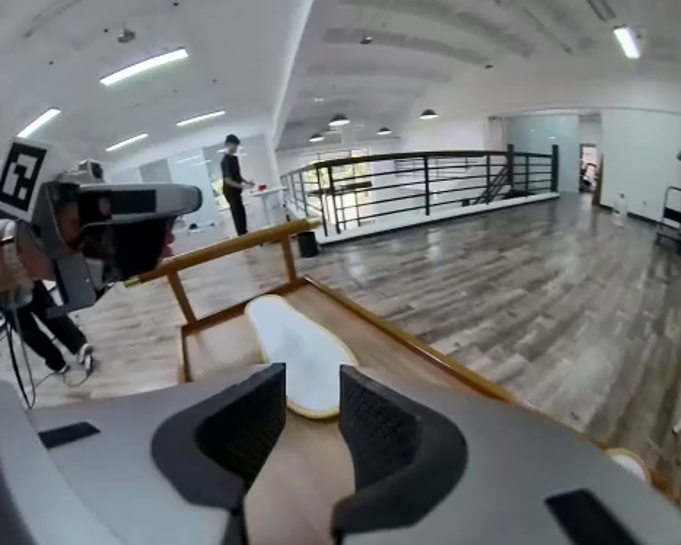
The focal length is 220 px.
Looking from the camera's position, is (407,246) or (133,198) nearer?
(133,198)

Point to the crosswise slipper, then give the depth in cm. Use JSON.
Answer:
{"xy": [295, 351], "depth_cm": 30.6}

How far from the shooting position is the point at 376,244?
8.451ft

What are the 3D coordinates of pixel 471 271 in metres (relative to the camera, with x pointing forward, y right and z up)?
(1.775, 1.124, -0.003)

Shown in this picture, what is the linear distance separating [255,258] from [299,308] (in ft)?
8.063

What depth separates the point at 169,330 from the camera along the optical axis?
140.6cm

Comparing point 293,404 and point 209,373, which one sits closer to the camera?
point 293,404

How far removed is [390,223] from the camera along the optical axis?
3.006 metres

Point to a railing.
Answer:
(436, 181)

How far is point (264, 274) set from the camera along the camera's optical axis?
7.246 ft

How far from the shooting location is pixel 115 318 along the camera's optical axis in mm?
1546

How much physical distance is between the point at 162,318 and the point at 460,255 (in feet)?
9.271

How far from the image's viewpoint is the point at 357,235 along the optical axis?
109.64 inches

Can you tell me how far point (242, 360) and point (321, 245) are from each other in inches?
96.83

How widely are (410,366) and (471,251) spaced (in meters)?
2.267

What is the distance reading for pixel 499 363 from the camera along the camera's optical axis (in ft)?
3.130

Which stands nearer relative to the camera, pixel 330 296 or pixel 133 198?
pixel 133 198

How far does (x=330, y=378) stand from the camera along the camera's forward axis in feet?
0.864

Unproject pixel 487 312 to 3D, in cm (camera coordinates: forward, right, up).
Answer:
(129.7, 94.7, -26.1)
